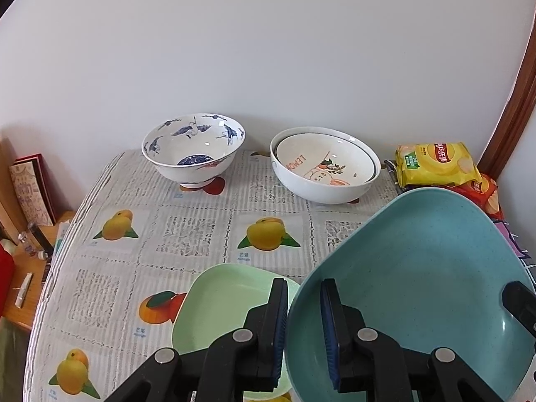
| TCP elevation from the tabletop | 6.8 in |
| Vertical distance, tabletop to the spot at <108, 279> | 0.0 in |
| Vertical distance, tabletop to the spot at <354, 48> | 9.5 in |
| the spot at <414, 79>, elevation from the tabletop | 8.2 in |
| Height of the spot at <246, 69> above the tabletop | 6.7 in |
